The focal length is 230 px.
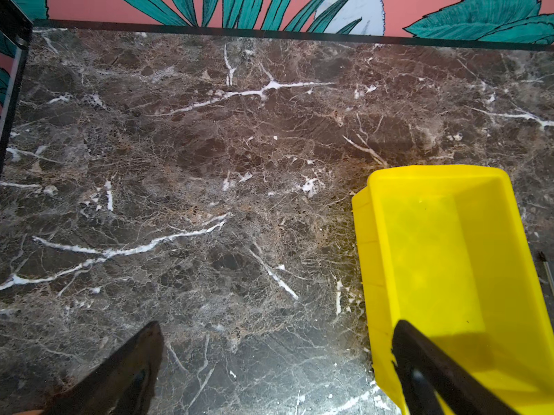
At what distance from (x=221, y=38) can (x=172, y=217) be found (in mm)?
277

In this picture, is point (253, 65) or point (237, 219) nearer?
point (237, 219)

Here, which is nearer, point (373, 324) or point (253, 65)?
point (373, 324)

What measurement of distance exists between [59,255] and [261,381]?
10.80 inches

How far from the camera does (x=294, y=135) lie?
34.3 centimetres

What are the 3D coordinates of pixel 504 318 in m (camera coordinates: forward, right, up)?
(0.279, 0.269, -0.122)

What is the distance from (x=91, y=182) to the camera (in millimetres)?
299

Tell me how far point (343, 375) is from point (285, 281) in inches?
4.76

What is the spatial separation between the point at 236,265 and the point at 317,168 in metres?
0.17

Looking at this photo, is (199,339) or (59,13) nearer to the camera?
(199,339)

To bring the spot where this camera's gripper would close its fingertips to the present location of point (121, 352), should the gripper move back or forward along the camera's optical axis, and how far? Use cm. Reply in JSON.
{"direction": "back", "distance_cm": 2.0}

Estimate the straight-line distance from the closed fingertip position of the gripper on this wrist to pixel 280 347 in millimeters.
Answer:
213

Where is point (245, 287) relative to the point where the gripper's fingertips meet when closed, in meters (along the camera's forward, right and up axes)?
(0.195, -0.039, -0.044)

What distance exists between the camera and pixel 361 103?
0.37m

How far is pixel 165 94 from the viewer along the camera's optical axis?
33.7cm

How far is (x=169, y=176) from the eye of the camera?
0.31 meters

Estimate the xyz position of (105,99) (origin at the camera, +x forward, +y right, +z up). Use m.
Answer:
(0.325, -0.242, 0.142)

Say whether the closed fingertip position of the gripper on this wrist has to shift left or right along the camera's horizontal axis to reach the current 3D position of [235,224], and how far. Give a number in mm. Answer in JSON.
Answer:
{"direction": "left", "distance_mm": 53}

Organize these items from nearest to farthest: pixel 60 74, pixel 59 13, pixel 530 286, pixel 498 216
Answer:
1. pixel 530 286
2. pixel 498 216
3. pixel 60 74
4. pixel 59 13

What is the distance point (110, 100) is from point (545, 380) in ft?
1.96

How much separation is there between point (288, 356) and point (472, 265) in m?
0.27

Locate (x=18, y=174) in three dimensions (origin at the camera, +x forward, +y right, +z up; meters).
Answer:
(0.292, -0.326, 0.039)

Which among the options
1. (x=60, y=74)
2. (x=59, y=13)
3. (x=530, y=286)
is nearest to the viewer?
(x=530, y=286)

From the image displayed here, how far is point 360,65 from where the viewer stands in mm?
383

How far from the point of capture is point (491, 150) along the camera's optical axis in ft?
1.22

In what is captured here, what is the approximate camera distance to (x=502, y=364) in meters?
0.28

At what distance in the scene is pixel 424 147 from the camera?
0.36 m
